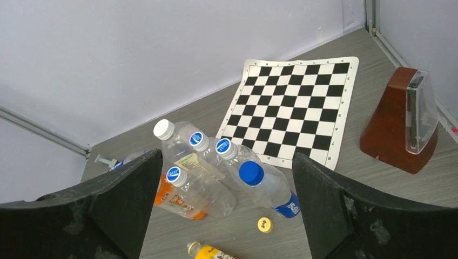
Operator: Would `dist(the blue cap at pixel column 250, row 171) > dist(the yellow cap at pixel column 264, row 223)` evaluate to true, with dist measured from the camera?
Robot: No.
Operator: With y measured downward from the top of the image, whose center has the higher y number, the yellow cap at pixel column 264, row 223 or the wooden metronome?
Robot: The yellow cap.
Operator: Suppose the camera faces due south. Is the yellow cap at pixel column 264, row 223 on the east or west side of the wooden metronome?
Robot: East.
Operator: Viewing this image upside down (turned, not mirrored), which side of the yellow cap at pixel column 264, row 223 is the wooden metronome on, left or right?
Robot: Left.
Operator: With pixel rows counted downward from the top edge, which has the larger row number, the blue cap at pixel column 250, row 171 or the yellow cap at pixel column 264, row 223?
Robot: The yellow cap.
